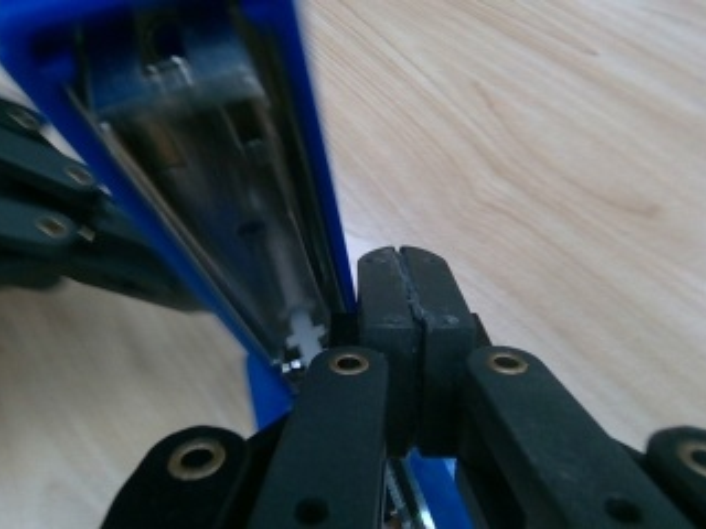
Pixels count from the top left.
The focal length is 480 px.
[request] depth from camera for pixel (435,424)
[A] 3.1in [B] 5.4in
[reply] [A] 3.1in
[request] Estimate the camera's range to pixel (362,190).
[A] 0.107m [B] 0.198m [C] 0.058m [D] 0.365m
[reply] [B] 0.198m
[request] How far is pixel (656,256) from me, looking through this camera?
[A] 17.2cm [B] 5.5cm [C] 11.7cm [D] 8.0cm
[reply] [A] 17.2cm
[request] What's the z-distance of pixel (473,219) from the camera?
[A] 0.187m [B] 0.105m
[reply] [A] 0.187m
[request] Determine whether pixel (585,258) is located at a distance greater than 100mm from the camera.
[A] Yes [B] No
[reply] [A] Yes
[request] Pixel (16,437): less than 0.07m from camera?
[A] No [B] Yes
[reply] [A] No
